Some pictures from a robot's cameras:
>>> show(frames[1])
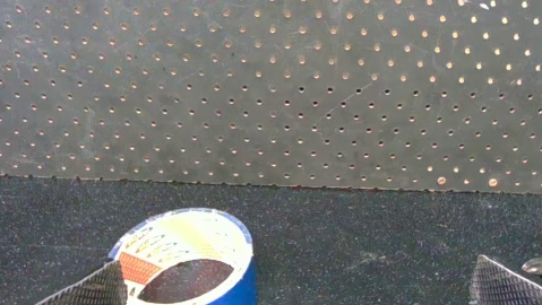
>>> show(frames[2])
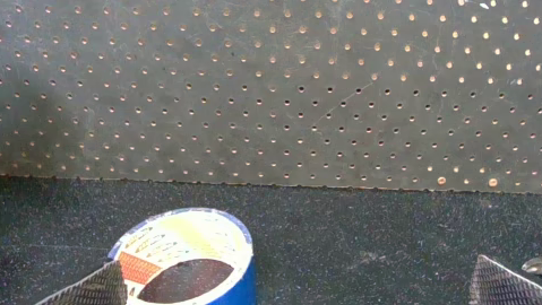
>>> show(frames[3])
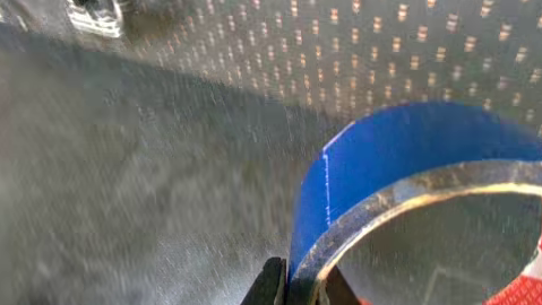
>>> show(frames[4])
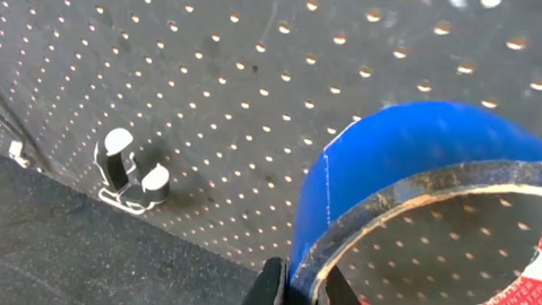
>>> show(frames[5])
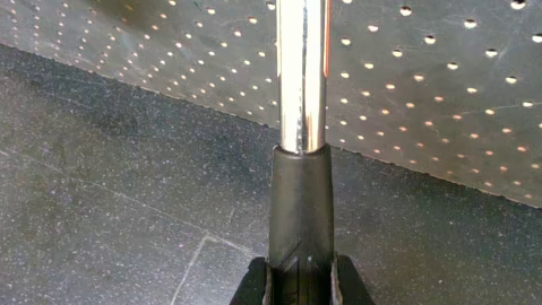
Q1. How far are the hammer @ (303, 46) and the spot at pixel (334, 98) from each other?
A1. 16.3 centimeters

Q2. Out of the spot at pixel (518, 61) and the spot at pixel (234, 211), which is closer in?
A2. the spot at pixel (518, 61)

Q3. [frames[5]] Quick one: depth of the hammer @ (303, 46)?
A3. 7.2 centimeters

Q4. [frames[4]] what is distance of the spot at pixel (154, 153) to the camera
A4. 30.0 centimeters

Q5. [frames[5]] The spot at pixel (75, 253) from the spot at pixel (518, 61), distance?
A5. 31.8 centimeters

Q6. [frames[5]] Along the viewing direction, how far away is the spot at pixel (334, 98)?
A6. 23.1 centimeters

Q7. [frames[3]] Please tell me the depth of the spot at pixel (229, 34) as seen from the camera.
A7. 27.9 centimeters

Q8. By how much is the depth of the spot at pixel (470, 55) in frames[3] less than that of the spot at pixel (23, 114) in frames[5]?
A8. 16.0 centimeters

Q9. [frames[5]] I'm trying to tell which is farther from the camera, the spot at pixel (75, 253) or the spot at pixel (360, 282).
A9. the spot at pixel (75, 253)

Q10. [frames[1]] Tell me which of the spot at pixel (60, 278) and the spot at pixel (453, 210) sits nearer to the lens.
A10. the spot at pixel (60, 278)

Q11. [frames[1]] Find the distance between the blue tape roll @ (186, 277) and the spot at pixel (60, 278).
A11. 9.6 centimeters

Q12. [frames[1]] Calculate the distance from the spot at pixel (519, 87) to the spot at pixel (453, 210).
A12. 12.6 centimeters

